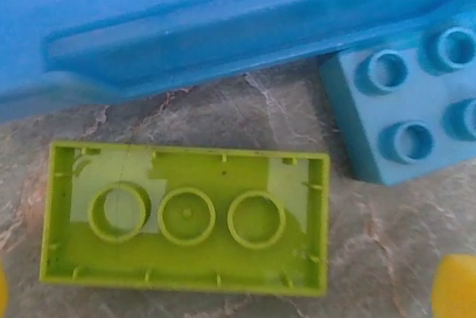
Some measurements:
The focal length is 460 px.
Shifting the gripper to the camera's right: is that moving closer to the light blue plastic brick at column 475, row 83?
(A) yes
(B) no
A
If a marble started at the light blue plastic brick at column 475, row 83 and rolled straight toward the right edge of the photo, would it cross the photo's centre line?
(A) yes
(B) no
B
